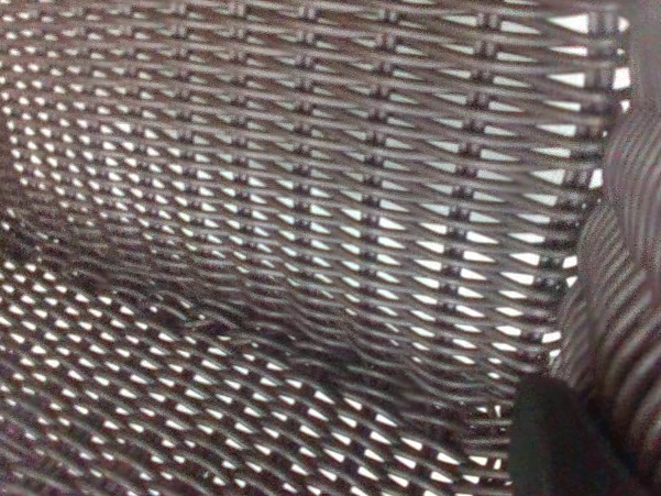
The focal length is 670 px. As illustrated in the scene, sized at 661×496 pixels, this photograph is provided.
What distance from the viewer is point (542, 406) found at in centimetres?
11.2

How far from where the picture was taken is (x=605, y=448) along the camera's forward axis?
0.100 metres

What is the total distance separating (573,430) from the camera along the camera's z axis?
0.340ft

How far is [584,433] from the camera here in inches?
4.04
